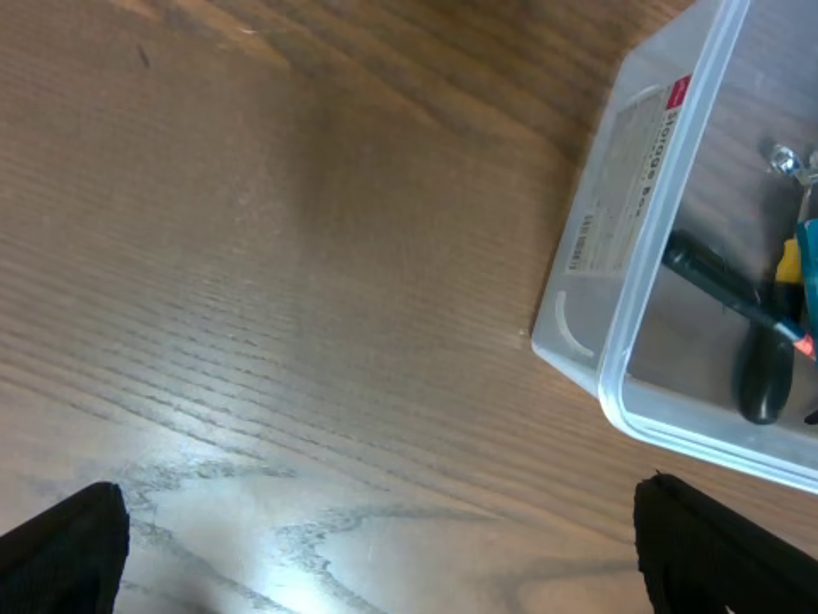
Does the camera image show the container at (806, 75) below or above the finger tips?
Above
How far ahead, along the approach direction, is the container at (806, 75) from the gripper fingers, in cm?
25.3 cm
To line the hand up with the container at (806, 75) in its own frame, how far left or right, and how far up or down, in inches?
Right by 8.7 in; up by 2.2 in
